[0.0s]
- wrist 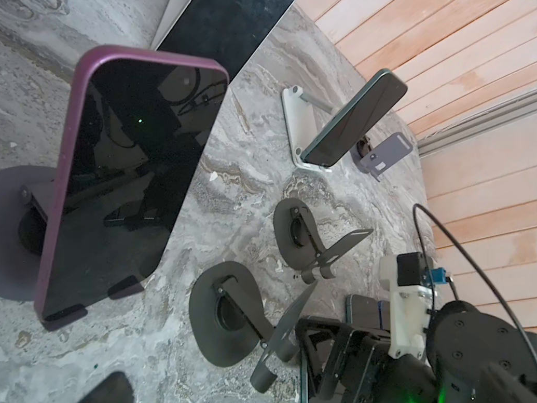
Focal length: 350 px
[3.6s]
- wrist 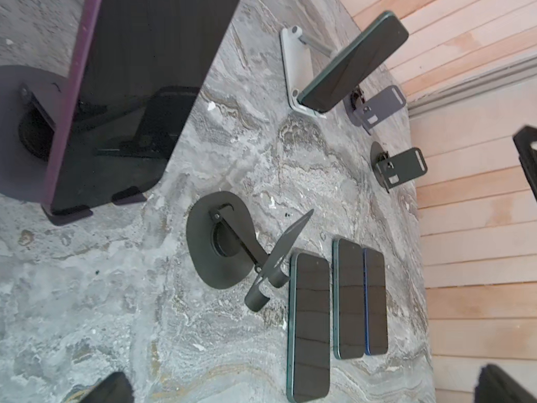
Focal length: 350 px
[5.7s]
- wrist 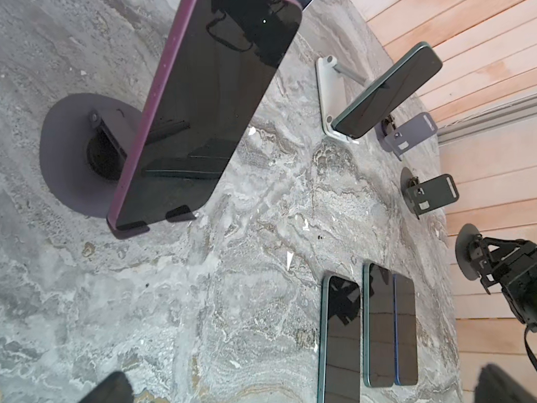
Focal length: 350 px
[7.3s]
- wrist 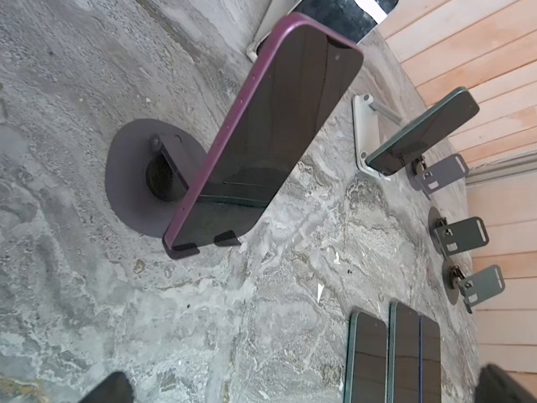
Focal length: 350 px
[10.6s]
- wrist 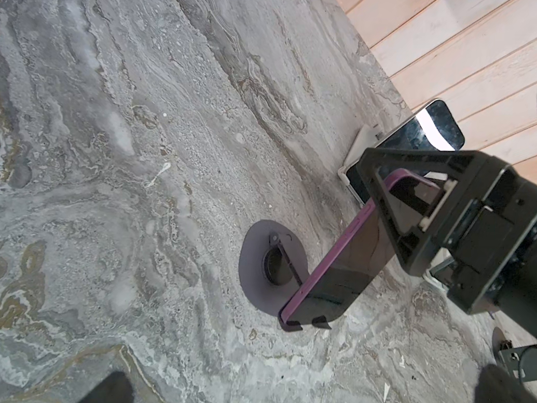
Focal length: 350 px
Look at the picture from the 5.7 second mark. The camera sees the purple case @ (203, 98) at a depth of 7 inches.
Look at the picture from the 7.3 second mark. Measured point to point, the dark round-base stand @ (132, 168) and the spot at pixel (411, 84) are 25 inches apart.
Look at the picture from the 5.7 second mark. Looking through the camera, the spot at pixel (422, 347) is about 23 inches away.
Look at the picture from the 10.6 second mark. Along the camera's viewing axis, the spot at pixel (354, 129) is 20 inches out.
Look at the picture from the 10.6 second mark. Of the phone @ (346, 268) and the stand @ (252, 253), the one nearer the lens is the phone.
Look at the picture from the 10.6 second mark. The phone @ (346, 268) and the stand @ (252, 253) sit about 4 inches from each other.
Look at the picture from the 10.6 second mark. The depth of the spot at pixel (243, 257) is 13 inches.
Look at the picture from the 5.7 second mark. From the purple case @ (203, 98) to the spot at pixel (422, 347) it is 22 inches.
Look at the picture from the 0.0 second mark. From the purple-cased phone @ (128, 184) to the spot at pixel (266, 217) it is 9 inches.
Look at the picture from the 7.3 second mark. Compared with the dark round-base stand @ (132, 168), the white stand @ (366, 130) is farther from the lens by 10 inches.
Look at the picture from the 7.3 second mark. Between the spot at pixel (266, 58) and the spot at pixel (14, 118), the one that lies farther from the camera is the spot at pixel (14, 118).
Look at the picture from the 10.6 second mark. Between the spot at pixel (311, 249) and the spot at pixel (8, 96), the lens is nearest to the spot at pixel (8, 96).
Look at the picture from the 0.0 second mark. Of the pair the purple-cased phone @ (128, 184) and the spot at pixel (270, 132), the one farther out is the spot at pixel (270, 132).
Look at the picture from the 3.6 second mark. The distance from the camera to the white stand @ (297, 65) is 19 inches.
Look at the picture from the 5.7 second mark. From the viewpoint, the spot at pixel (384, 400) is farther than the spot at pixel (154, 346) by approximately 8 inches.
